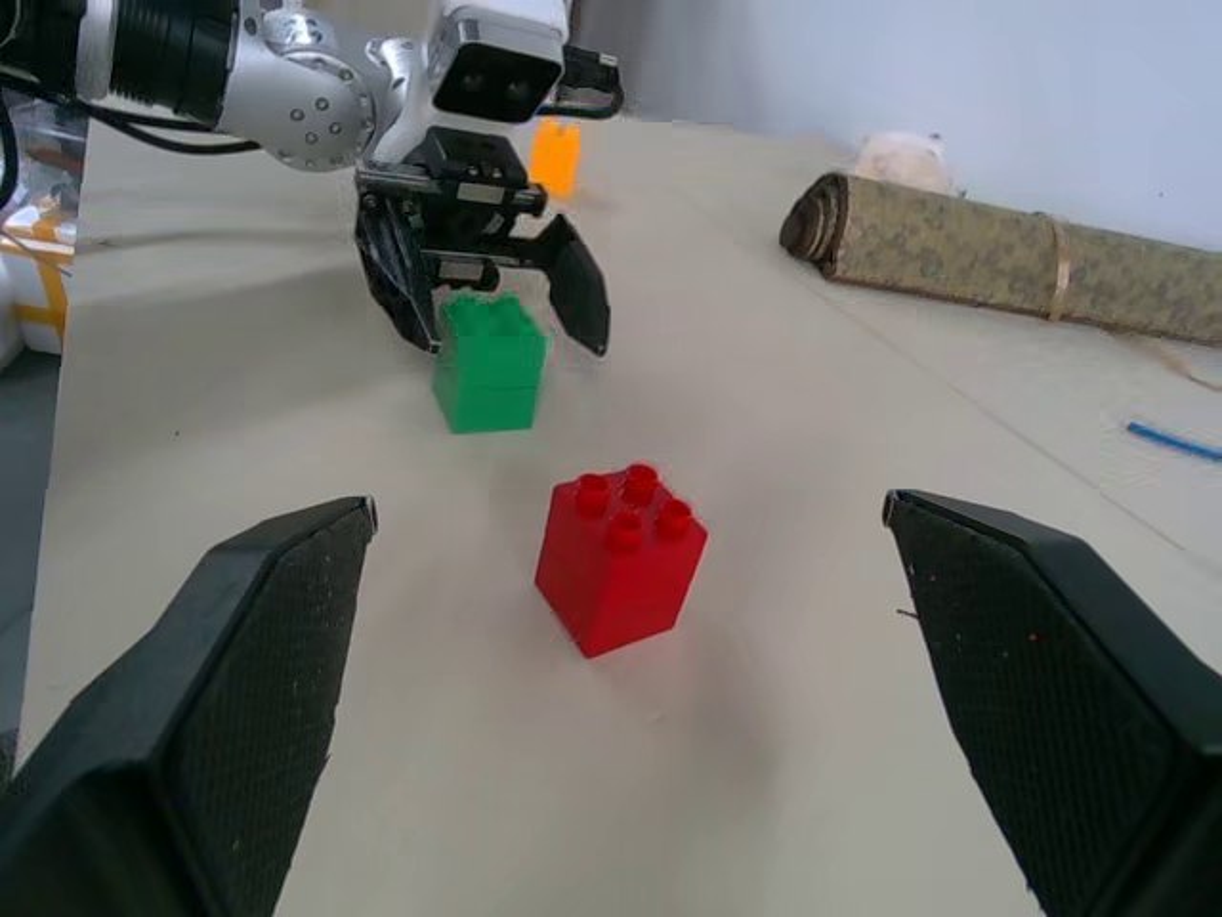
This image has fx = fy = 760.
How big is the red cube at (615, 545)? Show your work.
Physical size ≈ 4.7 cm
Opposite edges: (588, 474), (651, 634)
Size in the image = sqrt((651 - 588)^2 + (634 - 474)^2) = 172 px
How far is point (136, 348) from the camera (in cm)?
27.2
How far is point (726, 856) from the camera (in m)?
0.159
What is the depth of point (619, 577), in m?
0.183
